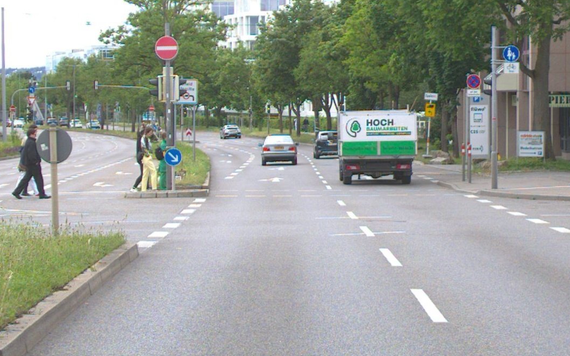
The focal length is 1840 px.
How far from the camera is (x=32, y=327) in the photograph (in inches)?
509

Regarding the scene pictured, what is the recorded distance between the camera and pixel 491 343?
13.4 m

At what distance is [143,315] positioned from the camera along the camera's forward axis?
15270 millimetres

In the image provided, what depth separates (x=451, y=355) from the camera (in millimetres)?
12573

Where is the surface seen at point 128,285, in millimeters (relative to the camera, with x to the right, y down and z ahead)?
(-1492, 1021, 17617)

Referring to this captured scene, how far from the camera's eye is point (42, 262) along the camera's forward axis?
1666 centimetres

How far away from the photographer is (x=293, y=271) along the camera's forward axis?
65.0 ft

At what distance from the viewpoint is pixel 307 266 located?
20898 millimetres

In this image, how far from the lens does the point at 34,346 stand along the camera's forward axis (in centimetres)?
1225

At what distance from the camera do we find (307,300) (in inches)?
652

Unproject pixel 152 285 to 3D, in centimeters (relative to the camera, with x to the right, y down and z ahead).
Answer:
(-127, 102, 1769)
